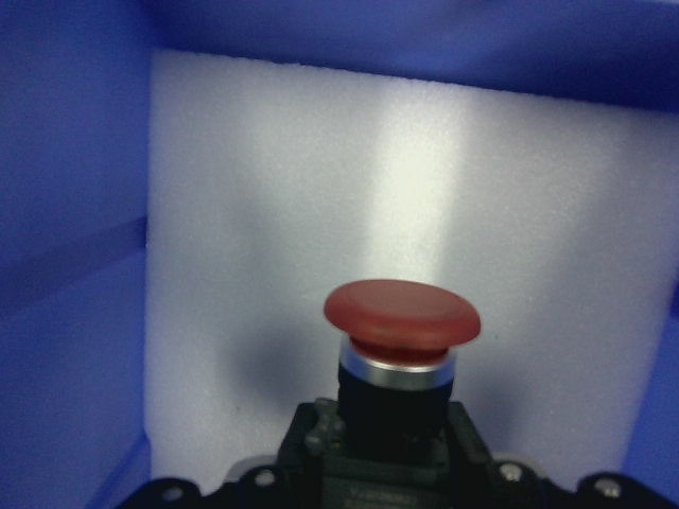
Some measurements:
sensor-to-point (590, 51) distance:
0.136 m
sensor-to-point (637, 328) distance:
0.177 m
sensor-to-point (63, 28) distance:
0.118 m
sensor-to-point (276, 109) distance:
0.165 m
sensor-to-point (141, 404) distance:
0.191 m
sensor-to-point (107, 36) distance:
0.136 m
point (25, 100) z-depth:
0.111 m
